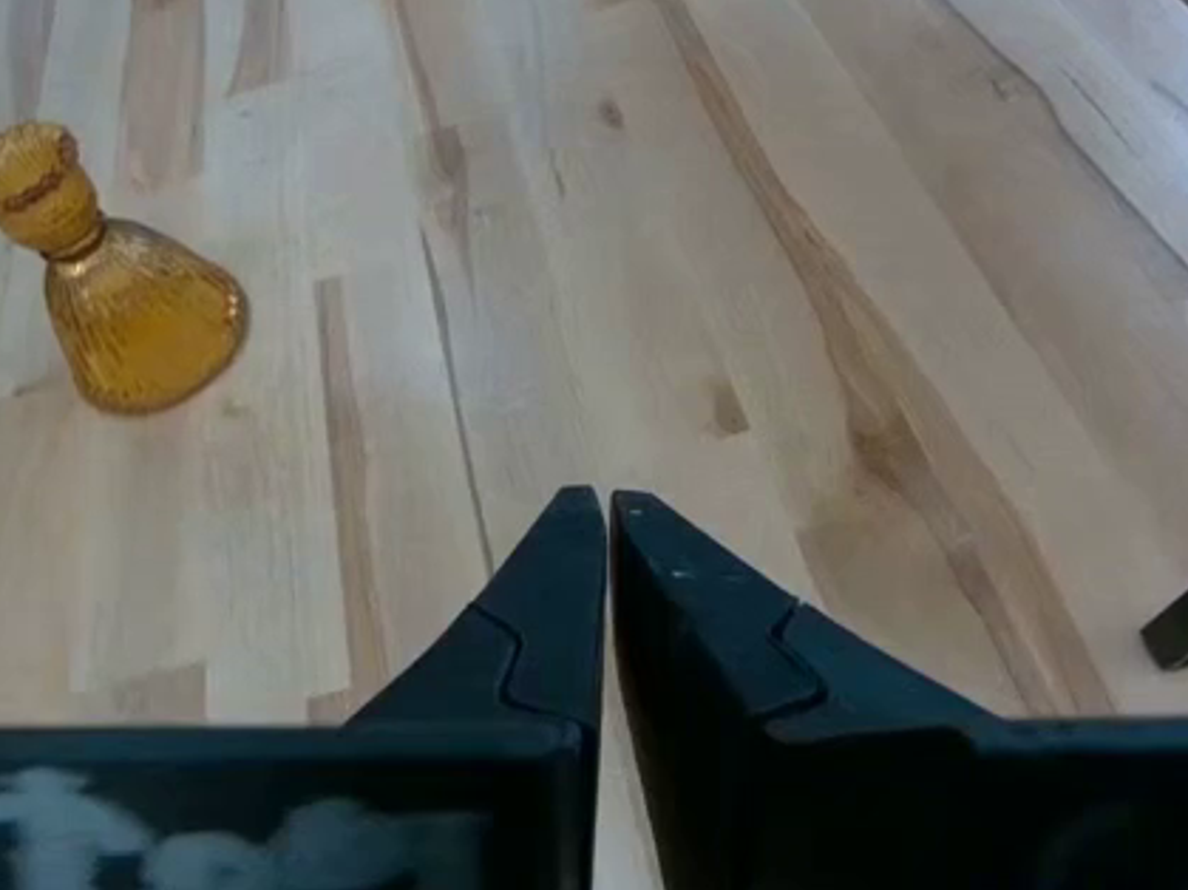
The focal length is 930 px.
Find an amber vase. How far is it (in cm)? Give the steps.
Location: (146, 304)
Endpoints: (20, 125), (192, 388)
Size in pixels = √((192 - 20)² + (388 - 125)²) = 314 px
Actual size ≈ 9.9 cm
Depth = focal length · actual size / size in pixels = 930 · 9.9 / 314 = 29.3 cm
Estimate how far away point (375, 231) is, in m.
0.36
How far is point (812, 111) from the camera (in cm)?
34.8
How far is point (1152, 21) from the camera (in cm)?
34.2
